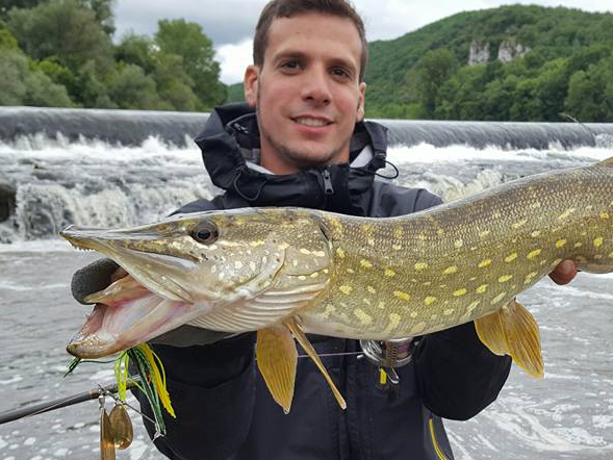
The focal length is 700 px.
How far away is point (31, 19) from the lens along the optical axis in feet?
156

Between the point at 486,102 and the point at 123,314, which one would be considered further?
the point at 486,102

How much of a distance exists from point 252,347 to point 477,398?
682 mm

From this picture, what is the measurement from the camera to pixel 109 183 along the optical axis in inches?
541

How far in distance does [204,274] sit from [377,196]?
1.12m

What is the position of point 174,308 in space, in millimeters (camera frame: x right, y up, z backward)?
(-296, -178, -1583)

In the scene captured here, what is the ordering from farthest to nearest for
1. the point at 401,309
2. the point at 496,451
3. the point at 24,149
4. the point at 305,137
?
the point at 24,149 > the point at 496,451 > the point at 305,137 > the point at 401,309

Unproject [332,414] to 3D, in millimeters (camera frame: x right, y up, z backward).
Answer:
(77, -545, -2032)

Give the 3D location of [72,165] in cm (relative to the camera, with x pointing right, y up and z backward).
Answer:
(-502, 136, -1542)

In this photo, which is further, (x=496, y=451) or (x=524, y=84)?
(x=524, y=84)

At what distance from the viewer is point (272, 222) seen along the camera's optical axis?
5.89 ft

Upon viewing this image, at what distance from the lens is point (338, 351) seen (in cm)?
221

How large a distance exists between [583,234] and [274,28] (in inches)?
51.2

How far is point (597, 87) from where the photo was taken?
64960mm

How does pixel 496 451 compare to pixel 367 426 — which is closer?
pixel 367 426

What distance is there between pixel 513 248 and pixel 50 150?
1766 cm

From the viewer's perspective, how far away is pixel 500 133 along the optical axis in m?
24.7

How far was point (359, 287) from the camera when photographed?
6.06ft

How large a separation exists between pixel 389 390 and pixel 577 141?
1037 inches

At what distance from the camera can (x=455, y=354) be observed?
79.1 inches

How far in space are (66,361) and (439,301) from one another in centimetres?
456

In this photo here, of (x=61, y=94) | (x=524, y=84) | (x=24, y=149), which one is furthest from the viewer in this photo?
(x=524, y=84)

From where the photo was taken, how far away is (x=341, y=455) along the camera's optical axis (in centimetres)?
199
